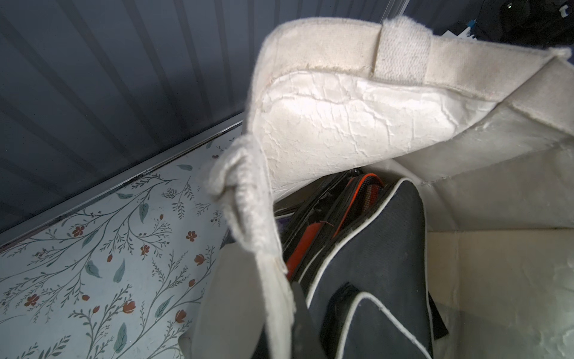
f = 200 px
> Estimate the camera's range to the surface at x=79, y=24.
220 mm
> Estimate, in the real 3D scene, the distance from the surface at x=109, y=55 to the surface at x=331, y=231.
336 mm
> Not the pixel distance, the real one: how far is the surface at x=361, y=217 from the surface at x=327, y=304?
73 mm
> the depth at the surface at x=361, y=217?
179 mm
